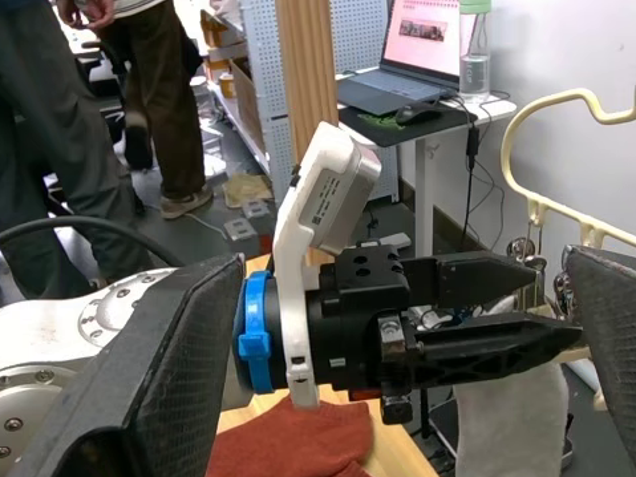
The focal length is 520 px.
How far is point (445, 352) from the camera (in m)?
0.190
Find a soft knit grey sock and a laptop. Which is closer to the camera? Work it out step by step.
Soft knit grey sock: at (511, 419), depth ≈ 22.1 cm
Laptop: at (417, 13), depth ≈ 126.7 cm
Depths: 22.1 < 126.7
Closer: soft knit grey sock
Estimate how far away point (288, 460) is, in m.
0.388
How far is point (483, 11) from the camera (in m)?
1.064
